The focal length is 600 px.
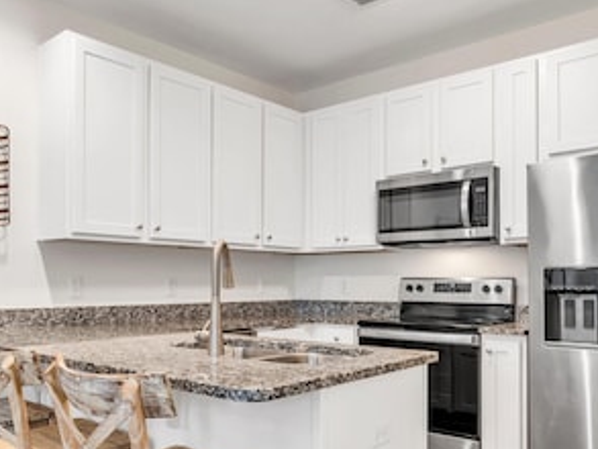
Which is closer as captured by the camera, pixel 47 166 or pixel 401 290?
pixel 47 166

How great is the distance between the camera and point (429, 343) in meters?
3.66

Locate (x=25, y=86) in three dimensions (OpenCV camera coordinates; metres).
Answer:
(-1.54, -0.76, 3.35)

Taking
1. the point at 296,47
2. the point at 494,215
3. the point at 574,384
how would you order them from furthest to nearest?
the point at 296,47 > the point at 494,215 > the point at 574,384

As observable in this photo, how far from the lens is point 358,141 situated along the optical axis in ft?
14.6

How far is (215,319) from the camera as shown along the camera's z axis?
2163mm

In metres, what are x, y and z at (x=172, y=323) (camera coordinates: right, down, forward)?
(-0.88, 0.69, 4.04)

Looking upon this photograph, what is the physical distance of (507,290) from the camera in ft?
12.9

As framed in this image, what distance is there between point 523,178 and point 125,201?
2.30 metres

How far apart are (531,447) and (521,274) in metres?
1.20

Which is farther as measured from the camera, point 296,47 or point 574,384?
point 296,47

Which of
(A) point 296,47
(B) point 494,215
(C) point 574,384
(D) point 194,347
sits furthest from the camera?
(A) point 296,47

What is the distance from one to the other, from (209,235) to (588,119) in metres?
2.30

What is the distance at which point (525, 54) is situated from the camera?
13.4 ft

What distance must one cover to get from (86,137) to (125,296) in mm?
1087

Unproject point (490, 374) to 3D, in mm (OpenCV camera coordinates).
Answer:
(1069, 859, 3430)

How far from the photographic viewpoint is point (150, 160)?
11.8 ft

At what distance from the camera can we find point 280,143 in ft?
14.9

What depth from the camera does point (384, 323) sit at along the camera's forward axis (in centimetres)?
386

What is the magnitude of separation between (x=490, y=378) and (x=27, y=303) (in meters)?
2.64

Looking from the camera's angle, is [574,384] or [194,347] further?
[574,384]

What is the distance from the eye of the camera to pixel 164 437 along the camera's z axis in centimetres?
205

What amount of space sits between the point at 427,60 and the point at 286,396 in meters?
3.53
